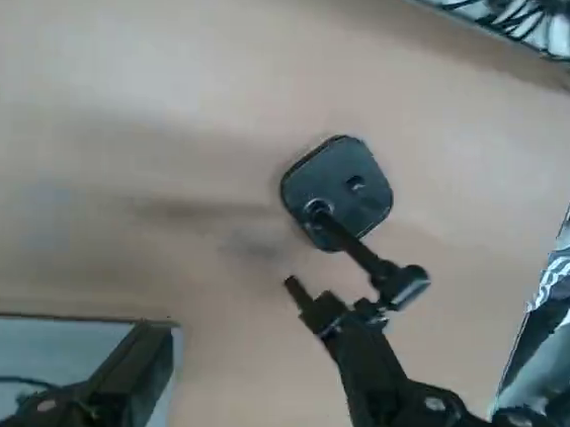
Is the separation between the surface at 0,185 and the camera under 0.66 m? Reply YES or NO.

YES

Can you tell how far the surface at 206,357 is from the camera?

0.497 m

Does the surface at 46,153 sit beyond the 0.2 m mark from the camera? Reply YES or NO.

YES

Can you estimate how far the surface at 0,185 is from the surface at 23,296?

0.122 m

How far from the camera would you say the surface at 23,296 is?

0.416 m

